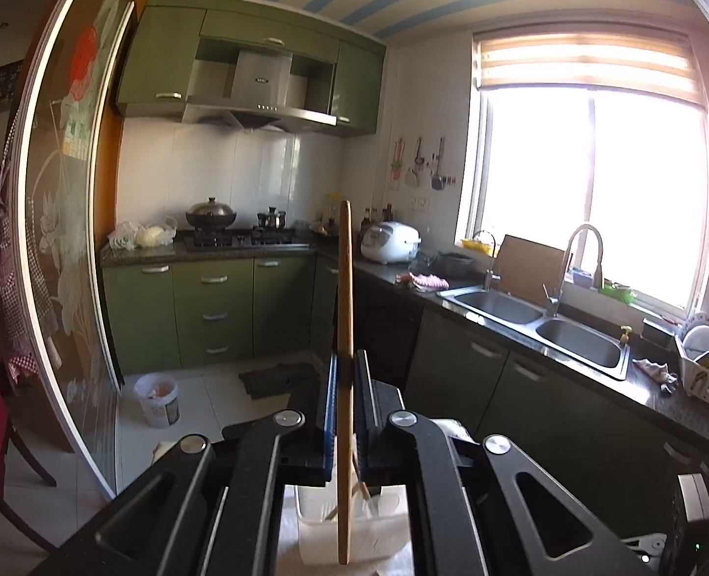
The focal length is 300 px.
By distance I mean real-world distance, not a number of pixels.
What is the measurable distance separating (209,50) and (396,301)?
1901 mm

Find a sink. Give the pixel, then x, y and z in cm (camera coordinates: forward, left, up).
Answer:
[538, 323], at (99.6, -70.0, -13.6)

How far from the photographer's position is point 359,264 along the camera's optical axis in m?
1.578

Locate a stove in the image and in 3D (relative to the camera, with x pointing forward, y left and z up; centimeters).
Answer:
[243,240], at (175.2, 68.0, 29.4)

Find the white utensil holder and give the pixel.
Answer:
(375, 530)

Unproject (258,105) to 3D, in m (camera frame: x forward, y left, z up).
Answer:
(1.436, 0.538, 1.038)

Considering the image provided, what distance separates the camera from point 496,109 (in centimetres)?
142.8

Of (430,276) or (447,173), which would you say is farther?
(447,173)

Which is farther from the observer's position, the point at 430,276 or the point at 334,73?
the point at 334,73

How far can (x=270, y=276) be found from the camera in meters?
1.722

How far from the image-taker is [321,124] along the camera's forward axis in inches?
67.87

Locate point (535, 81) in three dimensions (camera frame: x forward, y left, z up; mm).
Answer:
(1135, -995, 1110)

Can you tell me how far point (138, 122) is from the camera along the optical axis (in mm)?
1382

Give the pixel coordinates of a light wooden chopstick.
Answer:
(344,308)

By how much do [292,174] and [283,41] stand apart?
40.46 inches

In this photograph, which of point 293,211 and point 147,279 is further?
point 293,211

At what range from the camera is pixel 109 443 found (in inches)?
33.30

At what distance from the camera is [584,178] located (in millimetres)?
1095

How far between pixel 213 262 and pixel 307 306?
67.9cm

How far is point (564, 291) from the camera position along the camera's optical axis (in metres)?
1.167

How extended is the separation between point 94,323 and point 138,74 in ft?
4.410
